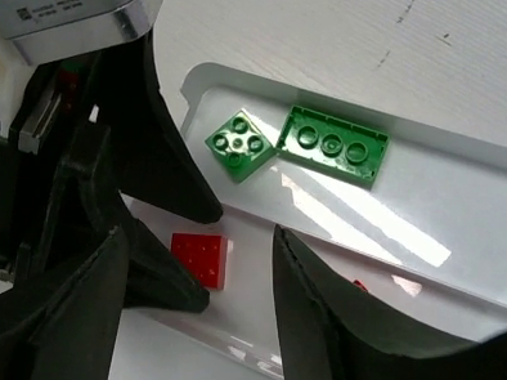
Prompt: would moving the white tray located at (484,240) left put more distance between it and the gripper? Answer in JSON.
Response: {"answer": false}

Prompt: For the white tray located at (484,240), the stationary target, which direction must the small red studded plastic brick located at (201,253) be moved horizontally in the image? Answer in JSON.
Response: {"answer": "right"}

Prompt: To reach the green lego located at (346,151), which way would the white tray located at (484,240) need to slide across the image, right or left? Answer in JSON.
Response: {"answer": "left"}

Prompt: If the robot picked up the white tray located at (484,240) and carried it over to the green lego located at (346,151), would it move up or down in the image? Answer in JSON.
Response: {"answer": "up"}

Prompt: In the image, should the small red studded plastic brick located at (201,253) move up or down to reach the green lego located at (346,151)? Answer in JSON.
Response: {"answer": "up"}

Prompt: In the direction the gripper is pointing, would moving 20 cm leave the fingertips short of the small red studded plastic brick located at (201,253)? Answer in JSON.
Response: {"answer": false}

